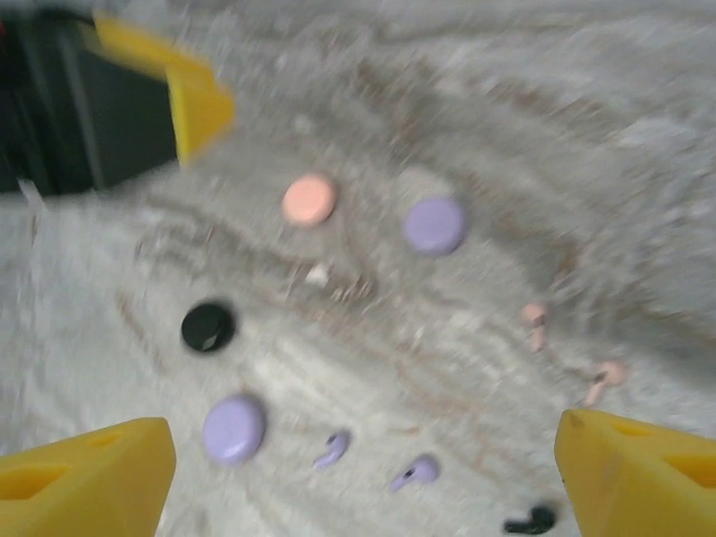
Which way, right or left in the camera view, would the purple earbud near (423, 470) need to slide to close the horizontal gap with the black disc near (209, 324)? left
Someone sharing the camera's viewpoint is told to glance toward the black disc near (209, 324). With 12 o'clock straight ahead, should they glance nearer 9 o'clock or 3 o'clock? 9 o'clock
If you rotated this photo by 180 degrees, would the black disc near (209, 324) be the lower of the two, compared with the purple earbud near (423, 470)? yes
